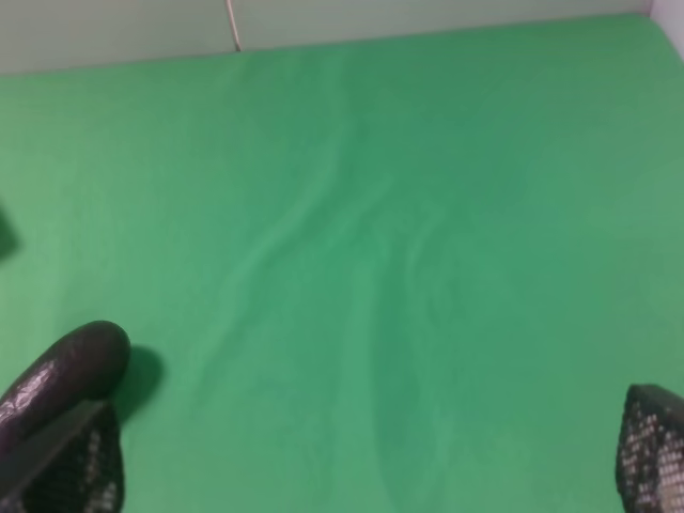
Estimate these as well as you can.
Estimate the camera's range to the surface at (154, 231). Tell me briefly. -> Roughly 0.486 m from the viewpoint.
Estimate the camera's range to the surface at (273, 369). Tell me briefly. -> Roughly 0.404 m from the viewpoint.
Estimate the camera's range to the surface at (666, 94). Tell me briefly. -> Roughly 0.575 m from the viewpoint.
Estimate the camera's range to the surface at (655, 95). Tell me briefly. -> Roughly 0.574 m from the viewpoint.
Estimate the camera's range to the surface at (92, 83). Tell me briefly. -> Roughly 0.612 m from the viewpoint.
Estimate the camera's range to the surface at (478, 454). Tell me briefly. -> Roughly 0.365 m from the viewpoint.
